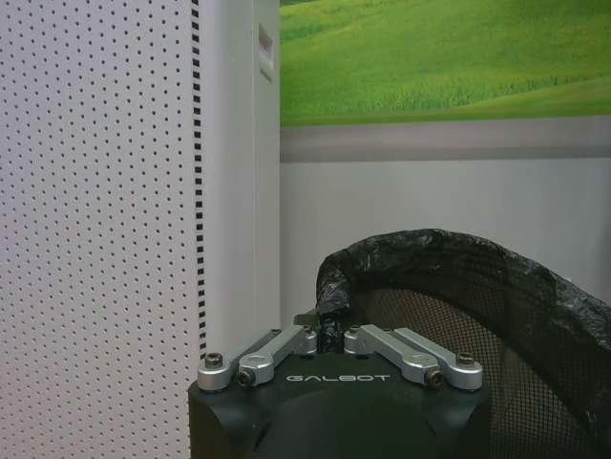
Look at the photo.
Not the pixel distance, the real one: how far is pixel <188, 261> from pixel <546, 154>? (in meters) Around 0.750 meters, point to point.
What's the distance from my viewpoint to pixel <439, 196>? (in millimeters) Pixel <439, 196> sits about 838 millimeters away.
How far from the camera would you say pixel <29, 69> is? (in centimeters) Close to 47.6 centimeters.
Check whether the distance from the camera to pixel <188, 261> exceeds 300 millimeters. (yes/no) yes
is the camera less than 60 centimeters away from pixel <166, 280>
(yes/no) yes
